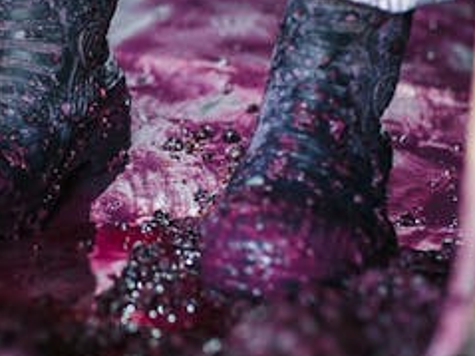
**Question:** Can you tell how far the stained rubber boot near (313, 156) is from the camera? Measure in meters. A rough figure will do. Number only.
**Answer:** 1.3

